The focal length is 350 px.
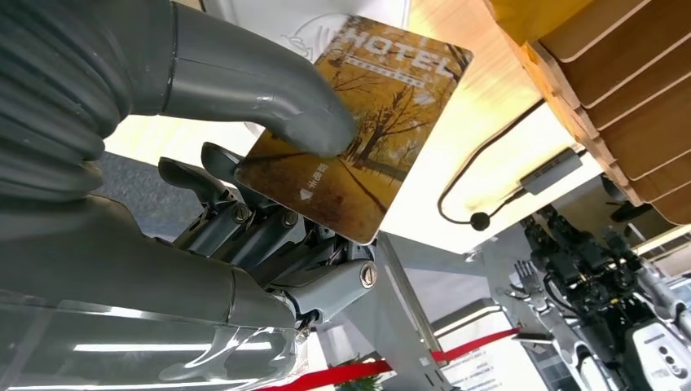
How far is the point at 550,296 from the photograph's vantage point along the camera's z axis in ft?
6.155

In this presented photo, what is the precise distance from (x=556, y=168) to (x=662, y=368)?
1.807 m

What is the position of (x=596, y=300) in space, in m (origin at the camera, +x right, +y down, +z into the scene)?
(1.310, 0.522, 1.802)

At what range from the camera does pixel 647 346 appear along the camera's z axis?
161.7 cm

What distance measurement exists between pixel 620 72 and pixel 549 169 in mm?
300

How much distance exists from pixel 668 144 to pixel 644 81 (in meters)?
0.054

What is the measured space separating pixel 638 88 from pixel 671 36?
2.7 cm

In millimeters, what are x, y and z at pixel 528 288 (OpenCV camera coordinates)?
(1008, 488, 1911)

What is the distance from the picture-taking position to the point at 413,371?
133.7 centimetres

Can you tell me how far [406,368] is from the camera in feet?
4.427

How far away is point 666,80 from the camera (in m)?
0.174

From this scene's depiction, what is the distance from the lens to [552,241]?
202.2 centimetres

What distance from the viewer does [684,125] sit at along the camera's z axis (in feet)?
0.667

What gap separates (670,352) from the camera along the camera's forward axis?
1595mm

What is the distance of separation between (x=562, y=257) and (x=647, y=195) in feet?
6.621

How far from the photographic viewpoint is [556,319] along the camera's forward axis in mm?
1791

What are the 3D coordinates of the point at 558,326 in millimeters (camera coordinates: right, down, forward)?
(1093, 646, 1774)

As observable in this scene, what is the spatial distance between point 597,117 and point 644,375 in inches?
79.97
